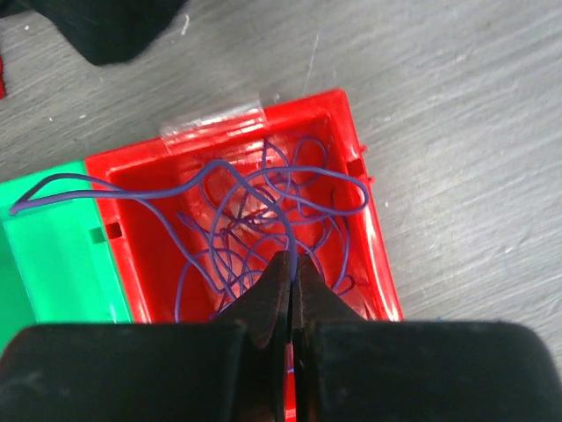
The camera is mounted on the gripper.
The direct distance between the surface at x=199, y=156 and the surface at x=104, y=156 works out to 4.1 cm.
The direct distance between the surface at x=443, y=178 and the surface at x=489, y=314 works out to 9.5 cm.
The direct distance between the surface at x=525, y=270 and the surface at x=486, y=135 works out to 9.1 cm.
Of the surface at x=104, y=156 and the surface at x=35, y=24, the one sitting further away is the surface at x=35, y=24.
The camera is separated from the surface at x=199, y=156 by 18.3 cm.
